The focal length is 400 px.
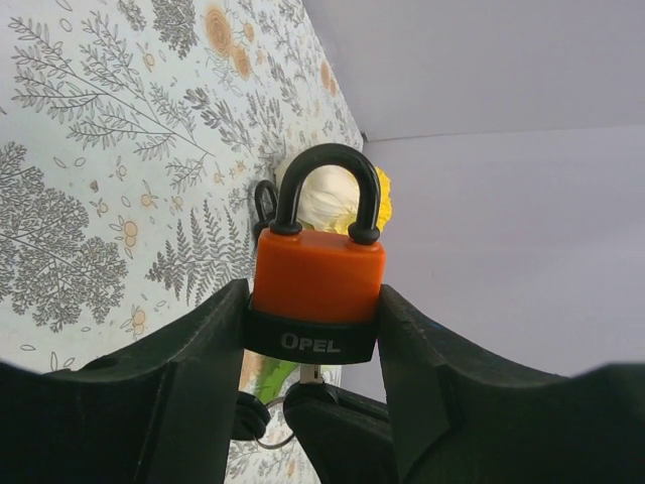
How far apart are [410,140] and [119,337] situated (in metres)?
0.747

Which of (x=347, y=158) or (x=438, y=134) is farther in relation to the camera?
(x=438, y=134)

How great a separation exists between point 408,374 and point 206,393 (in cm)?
5.0

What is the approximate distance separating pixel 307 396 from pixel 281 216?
2.88 inches

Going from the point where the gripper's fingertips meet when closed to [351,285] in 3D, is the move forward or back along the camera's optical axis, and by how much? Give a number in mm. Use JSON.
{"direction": "back", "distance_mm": 23}

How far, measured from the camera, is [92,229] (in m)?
0.230

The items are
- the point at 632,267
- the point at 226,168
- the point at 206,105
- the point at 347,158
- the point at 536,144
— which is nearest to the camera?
the point at 347,158

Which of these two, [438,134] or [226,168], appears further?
[438,134]

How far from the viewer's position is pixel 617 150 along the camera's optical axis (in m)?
0.722

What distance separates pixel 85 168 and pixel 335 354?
0.185m

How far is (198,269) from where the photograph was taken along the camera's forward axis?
32.5 centimetres

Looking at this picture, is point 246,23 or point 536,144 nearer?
point 246,23

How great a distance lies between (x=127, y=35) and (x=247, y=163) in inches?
6.39

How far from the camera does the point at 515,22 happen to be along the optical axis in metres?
0.545

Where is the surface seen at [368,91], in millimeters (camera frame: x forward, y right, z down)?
(722, 98, -282)

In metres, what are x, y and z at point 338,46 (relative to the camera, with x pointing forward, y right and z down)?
(0.623, 0.037, -0.315)

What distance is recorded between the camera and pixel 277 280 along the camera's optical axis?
0.409 feet

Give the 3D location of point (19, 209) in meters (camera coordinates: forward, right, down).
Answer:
(0.191, -0.144, -0.018)

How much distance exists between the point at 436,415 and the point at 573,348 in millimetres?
726

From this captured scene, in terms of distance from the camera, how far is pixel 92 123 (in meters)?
0.228

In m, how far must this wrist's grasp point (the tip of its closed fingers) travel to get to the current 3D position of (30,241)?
0.151

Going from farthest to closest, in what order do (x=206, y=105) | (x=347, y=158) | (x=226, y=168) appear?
(x=226, y=168), (x=206, y=105), (x=347, y=158)

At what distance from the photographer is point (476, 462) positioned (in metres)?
0.063

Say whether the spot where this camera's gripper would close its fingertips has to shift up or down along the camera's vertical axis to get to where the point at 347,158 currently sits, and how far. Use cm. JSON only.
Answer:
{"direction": "up", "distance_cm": 4.4}

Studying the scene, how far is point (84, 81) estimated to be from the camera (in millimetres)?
223

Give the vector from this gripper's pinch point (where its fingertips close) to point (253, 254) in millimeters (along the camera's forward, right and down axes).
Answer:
(261, -62, -9)

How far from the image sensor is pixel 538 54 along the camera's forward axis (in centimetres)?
59.5
